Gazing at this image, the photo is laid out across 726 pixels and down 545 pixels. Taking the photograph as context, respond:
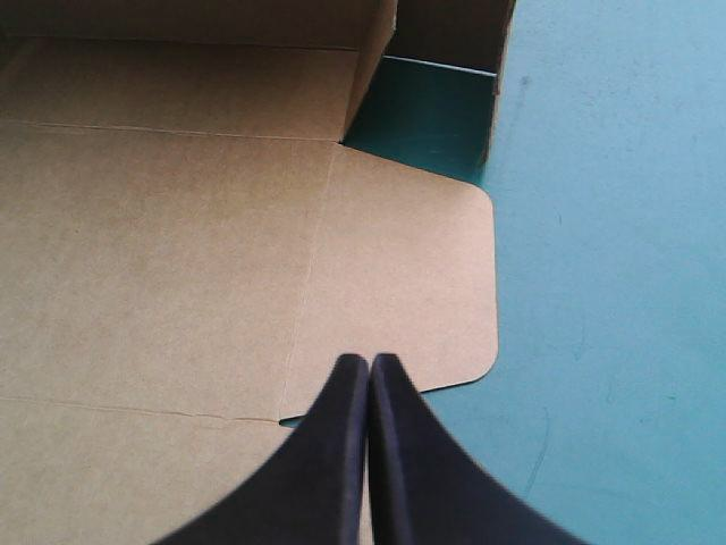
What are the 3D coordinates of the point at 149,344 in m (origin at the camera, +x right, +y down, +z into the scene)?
(-0.103, 0.048, 0.273)

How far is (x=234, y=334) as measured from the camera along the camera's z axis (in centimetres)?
27.6

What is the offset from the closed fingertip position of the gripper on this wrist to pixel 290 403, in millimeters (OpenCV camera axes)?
(-33, 39, 132)

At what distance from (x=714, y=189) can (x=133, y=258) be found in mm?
329

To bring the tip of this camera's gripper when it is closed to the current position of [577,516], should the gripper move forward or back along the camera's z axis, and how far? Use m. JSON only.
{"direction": "forward", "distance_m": 0.104}

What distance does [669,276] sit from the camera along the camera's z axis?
0.959 ft

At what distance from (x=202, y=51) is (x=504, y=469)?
343 mm

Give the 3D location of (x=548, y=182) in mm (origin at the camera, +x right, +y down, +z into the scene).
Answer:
(111, -38, 333)

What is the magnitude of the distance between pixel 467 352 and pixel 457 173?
0.118 meters

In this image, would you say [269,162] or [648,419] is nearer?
[648,419]

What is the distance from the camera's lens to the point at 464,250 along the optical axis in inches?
11.97

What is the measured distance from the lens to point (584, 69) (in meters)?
0.393

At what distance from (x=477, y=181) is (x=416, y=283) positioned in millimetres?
82

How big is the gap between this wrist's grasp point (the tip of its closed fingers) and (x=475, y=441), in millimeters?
141

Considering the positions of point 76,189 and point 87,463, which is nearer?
point 87,463

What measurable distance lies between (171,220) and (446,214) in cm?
15.6

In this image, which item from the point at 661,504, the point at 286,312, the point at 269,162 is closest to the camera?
the point at 661,504

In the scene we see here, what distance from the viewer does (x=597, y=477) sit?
235 millimetres

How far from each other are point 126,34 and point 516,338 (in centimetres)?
34.9

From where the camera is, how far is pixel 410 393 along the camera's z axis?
100mm

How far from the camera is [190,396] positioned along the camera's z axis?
25.8 centimetres

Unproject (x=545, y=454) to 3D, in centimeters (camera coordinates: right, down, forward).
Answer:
(7.8, 8.9, 24.0)

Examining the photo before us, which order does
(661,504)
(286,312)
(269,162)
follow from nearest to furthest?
1. (661,504)
2. (286,312)
3. (269,162)

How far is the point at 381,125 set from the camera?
364 mm

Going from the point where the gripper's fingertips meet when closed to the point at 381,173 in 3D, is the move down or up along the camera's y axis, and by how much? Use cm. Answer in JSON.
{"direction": "up", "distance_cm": 7.6}

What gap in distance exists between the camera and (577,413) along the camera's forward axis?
25.1 cm

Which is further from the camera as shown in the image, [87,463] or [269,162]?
[269,162]
